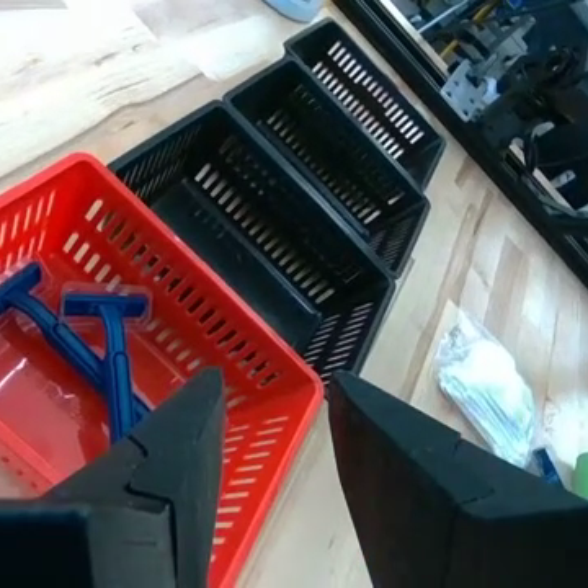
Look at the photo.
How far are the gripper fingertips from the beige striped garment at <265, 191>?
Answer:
The camera can't see the beige striped garment from here.
